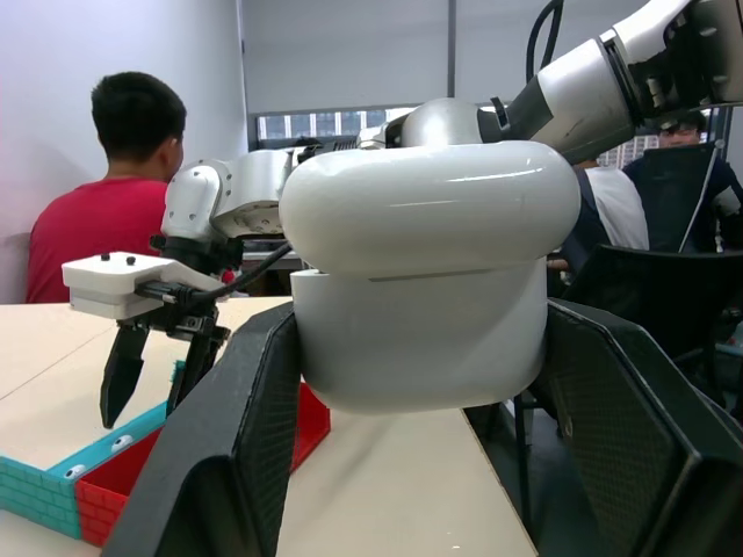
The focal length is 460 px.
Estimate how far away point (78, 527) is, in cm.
22.1
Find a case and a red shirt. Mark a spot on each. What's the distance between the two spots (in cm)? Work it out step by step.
Case: at (428, 272), depth ~ 8.1 cm
Red shirt: at (112, 197), depth ~ 90.3 cm
Gap in the image plane ~ 55.4 cm
Depth gap = 90.3 - 8.1 = 82.2 cm
Total distance = sqrt(gap in the image plane**2 + depth gap**2) = sqrt(55.4**2 + 82.2**2) = 99.1 cm
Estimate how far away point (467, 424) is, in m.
0.330
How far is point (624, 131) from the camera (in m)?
0.265
